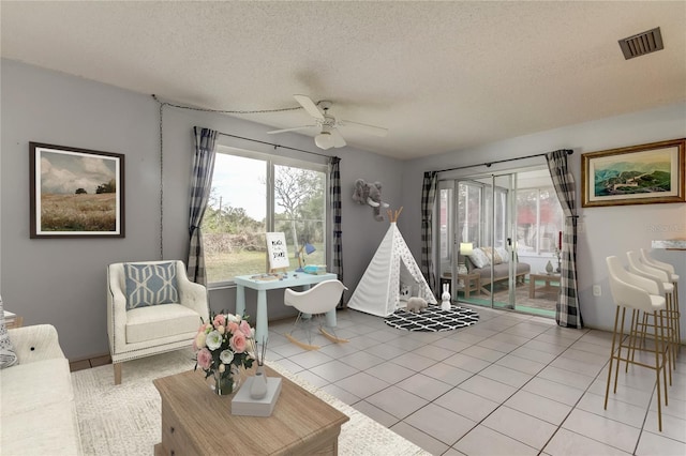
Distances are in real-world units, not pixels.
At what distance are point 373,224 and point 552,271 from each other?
2.89m

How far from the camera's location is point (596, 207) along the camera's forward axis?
13.6ft

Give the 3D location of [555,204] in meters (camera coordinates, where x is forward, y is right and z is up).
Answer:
(5.12, 3.22, 0.35)

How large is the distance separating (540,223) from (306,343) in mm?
4186

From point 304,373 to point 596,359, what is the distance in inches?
108

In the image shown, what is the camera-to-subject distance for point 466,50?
101 inches

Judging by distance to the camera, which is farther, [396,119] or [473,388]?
[396,119]

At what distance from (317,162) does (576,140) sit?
3398 millimetres

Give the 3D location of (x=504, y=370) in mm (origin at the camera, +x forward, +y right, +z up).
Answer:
(2936, 1396, -1239)

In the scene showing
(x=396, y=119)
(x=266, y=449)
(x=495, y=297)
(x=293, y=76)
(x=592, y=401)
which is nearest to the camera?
(x=266, y=449)

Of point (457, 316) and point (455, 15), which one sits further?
point (457, 316)

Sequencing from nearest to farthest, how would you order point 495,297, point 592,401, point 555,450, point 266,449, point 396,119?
point 266,449, point 555,450, point 592,401, point 396,119, point 495,297

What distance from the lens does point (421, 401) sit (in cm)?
241

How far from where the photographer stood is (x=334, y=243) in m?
5.06

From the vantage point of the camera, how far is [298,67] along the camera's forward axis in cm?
283

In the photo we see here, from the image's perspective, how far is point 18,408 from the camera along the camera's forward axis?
1.47 metres

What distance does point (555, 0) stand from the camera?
6.52 feet

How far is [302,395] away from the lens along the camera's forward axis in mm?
1641

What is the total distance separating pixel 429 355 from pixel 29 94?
419 cm

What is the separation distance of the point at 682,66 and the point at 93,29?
4.55 meters

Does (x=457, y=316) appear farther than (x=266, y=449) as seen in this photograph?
Yes

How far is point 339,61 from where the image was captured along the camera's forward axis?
2713 millimetres

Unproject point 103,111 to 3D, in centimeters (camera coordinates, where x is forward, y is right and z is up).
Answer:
(317, -224, 109)
